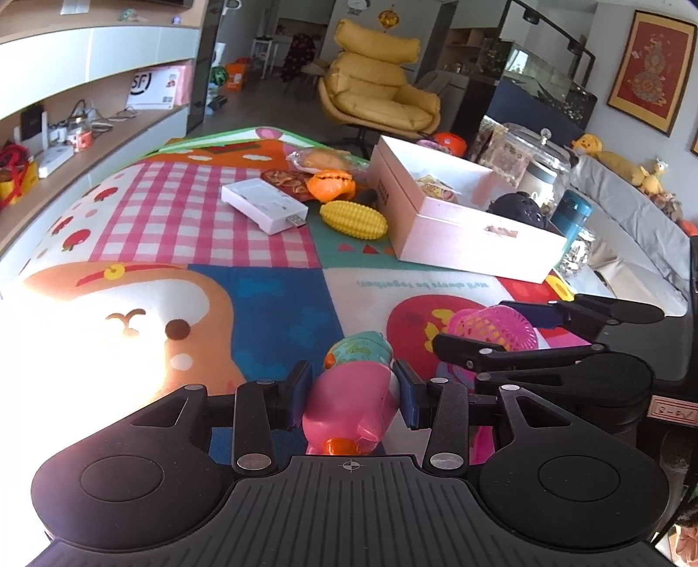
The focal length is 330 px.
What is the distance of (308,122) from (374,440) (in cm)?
289.2

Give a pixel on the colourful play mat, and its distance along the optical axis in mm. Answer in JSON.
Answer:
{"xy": [271, 305], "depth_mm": 217}

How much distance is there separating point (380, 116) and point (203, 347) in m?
1.780

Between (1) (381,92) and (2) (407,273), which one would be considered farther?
(1) (381,92)

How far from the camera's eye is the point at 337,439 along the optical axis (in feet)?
0.346

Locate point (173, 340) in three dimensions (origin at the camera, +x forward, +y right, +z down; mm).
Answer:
(172, -104, 31)

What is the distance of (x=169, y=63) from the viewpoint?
4.223 feet

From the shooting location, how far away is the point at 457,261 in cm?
30.8

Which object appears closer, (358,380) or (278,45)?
(358,380)

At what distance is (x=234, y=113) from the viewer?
2388 millimetres

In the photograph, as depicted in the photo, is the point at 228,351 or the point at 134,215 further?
the point at 134,215

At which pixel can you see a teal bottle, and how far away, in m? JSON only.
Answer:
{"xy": [576, 214], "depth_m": 0.456}

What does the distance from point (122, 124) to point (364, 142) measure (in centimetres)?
153.7

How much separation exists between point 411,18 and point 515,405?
5786mm

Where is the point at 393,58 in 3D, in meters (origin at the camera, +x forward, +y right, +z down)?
(1.916, 0.317, -1.652)

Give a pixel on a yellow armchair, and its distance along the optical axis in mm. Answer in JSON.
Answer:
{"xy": [375, 100], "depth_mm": 1656}

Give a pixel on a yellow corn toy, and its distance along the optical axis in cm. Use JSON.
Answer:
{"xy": [354, 220], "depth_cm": 29.6}

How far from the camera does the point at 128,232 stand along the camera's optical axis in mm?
224

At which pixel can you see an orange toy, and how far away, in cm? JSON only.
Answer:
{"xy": [330, 186], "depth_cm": 31.5}

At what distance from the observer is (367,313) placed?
237mm

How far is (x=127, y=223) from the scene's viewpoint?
23.2 centimetres

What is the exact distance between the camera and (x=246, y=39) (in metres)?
3.405
